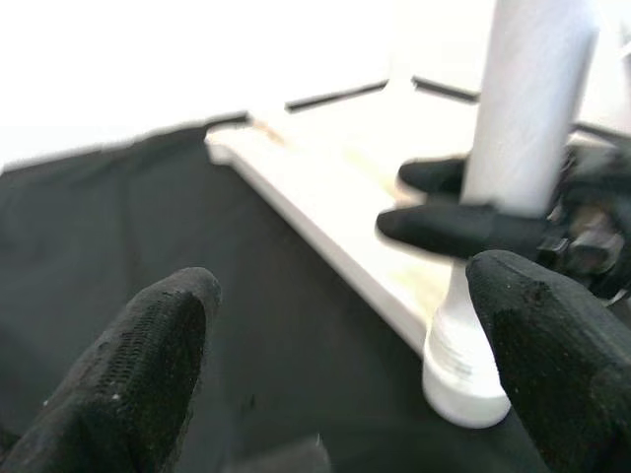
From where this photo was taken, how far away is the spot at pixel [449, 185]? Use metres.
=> ~0.22 metres
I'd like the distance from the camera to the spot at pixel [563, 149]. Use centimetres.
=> ~15 centimetres
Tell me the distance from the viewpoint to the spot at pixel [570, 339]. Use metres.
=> ~0.07 metres
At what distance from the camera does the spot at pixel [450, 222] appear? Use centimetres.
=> ~16 centimetres
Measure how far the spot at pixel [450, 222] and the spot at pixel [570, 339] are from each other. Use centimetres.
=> ~10 centimetres
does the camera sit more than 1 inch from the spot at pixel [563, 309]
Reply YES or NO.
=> YES
